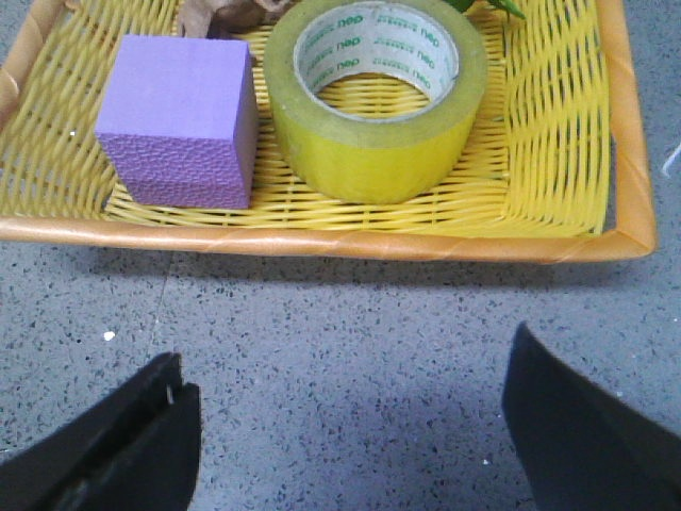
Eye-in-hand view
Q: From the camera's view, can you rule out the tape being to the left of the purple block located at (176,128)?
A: yes
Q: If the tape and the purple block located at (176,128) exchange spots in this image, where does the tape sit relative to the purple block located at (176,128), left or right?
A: left
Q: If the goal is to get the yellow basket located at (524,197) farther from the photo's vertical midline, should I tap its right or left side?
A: left
